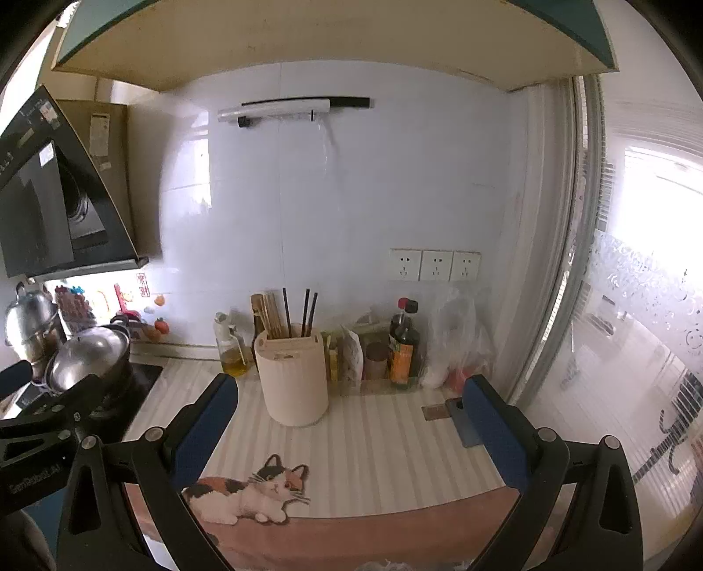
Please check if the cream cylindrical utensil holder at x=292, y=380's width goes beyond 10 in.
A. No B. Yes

A

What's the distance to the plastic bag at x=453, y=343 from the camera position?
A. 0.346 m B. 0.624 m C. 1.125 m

B

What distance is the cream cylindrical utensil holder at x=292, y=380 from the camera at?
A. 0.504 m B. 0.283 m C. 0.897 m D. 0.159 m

A

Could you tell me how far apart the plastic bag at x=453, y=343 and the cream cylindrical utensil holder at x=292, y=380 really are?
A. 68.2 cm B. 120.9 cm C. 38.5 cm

C

